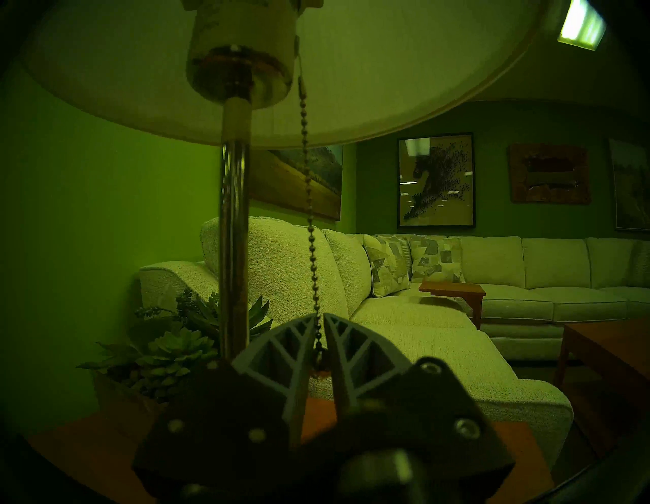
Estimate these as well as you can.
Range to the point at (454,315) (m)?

Looks like 1.200 metres.

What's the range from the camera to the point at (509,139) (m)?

Depth: 2.191 metres.

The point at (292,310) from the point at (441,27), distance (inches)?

25.8 inches or so.

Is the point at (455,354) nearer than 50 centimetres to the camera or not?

nope

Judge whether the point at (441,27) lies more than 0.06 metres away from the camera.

yep

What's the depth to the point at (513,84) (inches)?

It's 76.1 inches away.

